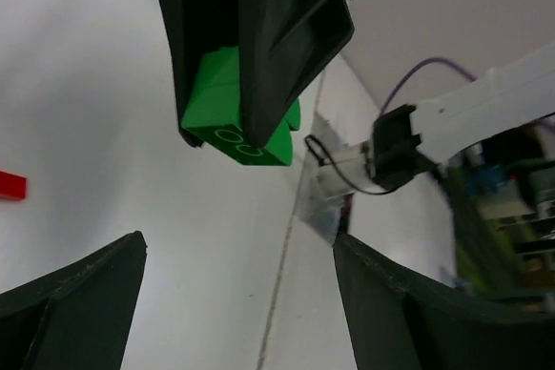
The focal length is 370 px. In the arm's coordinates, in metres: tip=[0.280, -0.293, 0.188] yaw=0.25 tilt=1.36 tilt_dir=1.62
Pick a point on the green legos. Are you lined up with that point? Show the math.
Green legos: at (232, 110)
Going straight down, the gripper lands at: (75, 295)
Offset right in the picture ≈ -0.012 m (measured in the arm's xy plane; from this camera angle, the point appears right of the landing spot)
Offset up in the picture ≈ 0.053 m
Picture right, in the arm's axes = (cos(yaw), sin(yaw)) = (cos(0.25), sin(0.25)) = (0.969, 0.247)
Picture up, in the arm's axes = (-sin(yaw), cos(yaw)) = (-0.247, 0.969)
Move = offset right · picture right + offset up · picture up = -0.012 · (0.969, 0.247) + 0.053 · (-0.247, 0.969) = (-0.025, 0.048) m
New position = tip + move = (0.280, -0.293) + (-0.025, 0.048) = (0.255, -0.245) m
Length of the move = √((-0.025)² + 0.048²) = 0.054 m
Lined up (within 0.02 m)? 0.054 ≥ 0.02, so no
